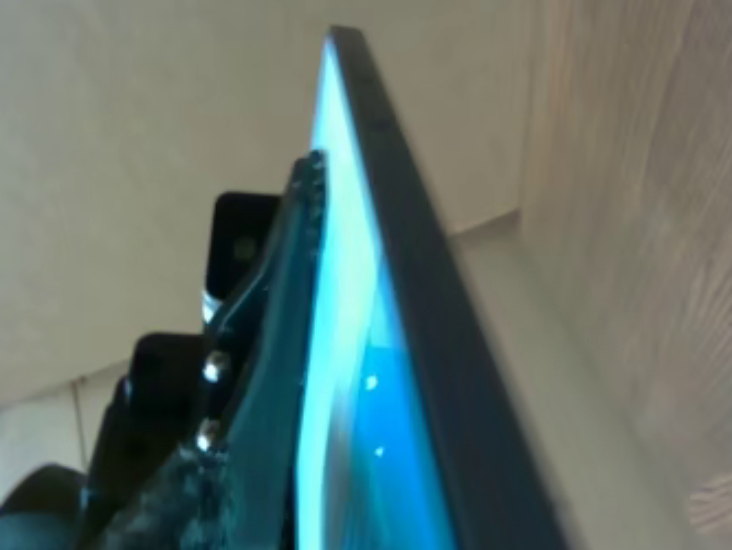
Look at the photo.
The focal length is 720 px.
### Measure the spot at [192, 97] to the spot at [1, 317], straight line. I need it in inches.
13.3 inches

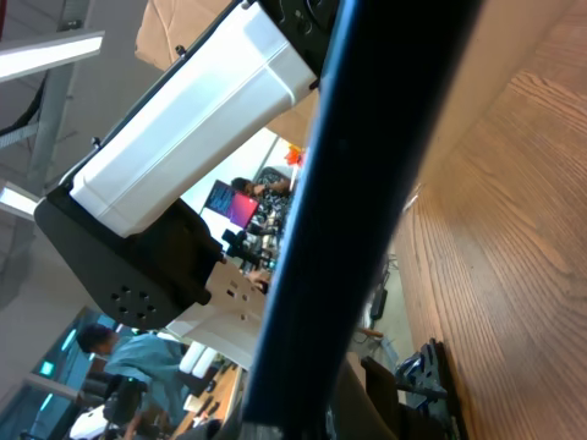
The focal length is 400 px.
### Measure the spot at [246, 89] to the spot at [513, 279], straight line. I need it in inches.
17.1 inches

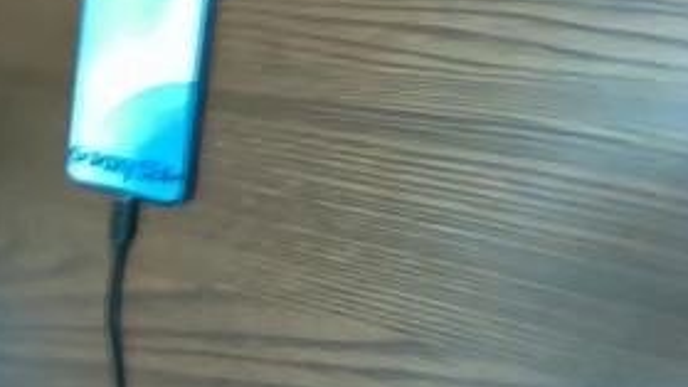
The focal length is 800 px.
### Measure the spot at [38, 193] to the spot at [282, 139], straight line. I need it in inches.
6.0 inches

